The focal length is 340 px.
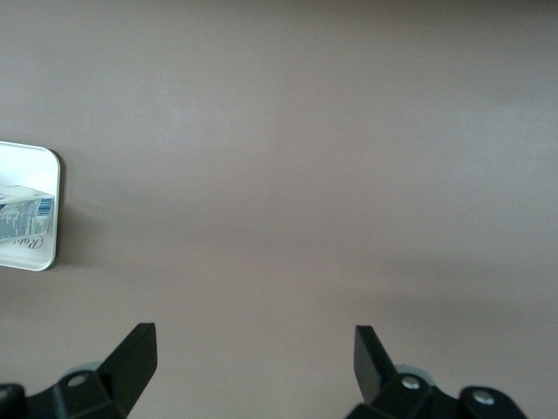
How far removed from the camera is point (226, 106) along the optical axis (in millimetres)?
554

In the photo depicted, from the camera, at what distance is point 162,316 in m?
0.607

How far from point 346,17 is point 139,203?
1.500 ft

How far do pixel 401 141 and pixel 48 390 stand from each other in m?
0.539

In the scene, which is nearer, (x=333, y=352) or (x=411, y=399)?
(x=411, y=399)

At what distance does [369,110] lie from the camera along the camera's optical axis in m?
0.539

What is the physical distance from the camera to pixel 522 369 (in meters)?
0.575

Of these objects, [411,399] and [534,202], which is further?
[534,202]

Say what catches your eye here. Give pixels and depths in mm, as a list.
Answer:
- tray (48, 248): 594 mm

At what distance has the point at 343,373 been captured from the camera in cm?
59.7

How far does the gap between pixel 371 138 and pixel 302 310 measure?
0.313m

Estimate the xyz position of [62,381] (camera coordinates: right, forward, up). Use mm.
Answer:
(-68, 104, -53)

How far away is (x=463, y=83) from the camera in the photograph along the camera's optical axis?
525 mm

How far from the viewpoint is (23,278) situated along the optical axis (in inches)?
24.23

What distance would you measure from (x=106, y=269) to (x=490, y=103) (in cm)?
70.3

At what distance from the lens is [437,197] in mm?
549

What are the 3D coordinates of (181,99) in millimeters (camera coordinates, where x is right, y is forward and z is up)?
(-165, 557, 184)

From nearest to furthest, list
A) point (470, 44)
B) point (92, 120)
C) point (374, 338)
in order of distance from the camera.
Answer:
point (374, 338) → point (470, 44) → point (92, 120)
